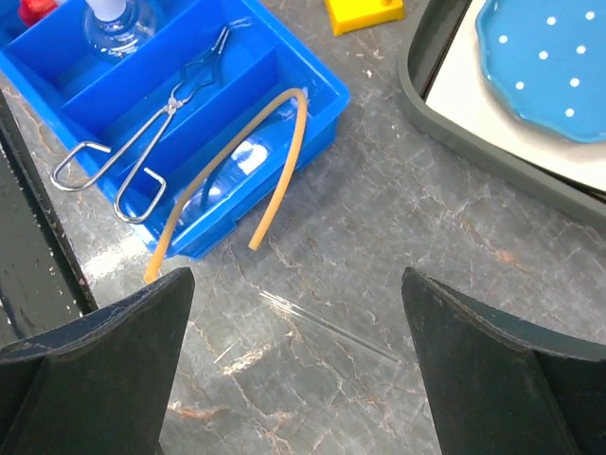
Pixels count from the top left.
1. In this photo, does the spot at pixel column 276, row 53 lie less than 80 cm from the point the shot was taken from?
yes
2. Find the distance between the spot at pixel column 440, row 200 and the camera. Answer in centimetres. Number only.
36.6
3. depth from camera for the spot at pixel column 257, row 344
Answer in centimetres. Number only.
34.7
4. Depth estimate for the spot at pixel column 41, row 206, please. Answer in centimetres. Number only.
37.4
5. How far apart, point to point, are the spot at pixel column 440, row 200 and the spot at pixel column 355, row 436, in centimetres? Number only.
23.6
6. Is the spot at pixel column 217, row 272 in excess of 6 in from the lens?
yes
